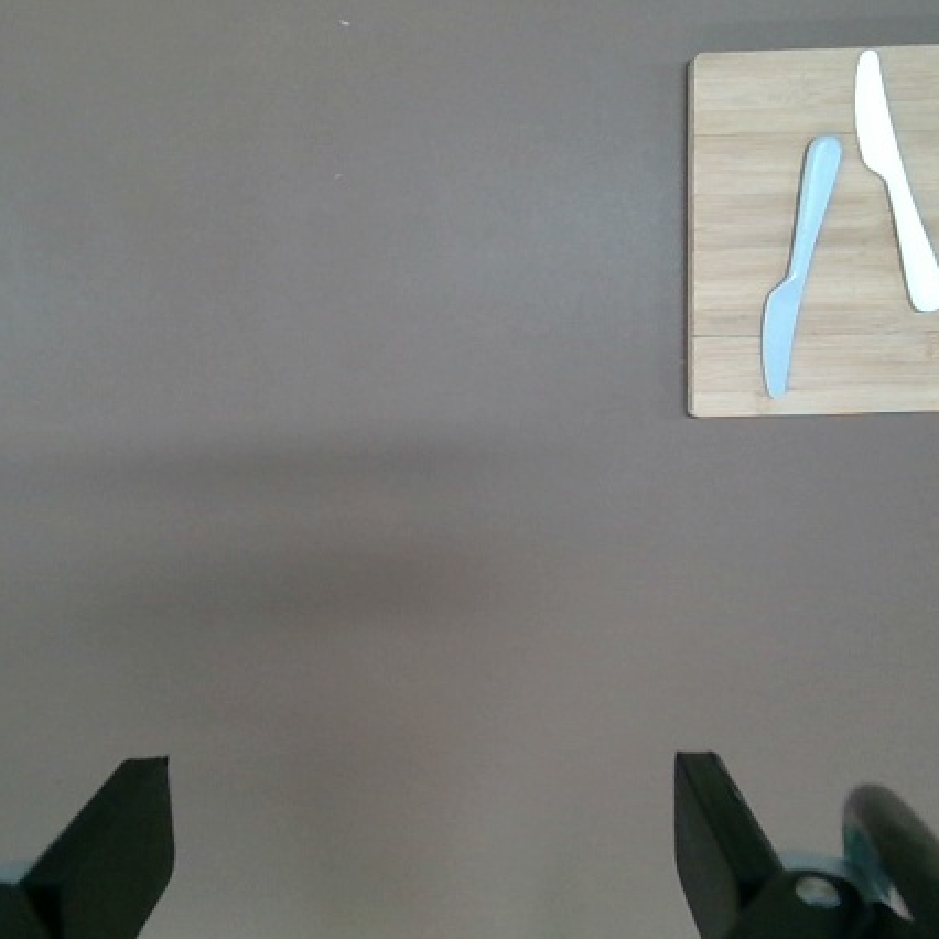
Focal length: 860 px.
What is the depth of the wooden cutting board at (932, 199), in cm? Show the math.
Physical size: about 23.9 cm
Edge pixels: (929, 48), (938, 409)
Apparent size = sqrt((938 - 929)^2 + (409 - 48)^2) = 361 px
Distance from the camera = focal length * physical size / apparent size = 860 * 23.9 / 361 = 56.9 cm
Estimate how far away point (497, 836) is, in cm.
65.3
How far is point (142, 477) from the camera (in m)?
0.615
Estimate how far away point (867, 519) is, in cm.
61.1
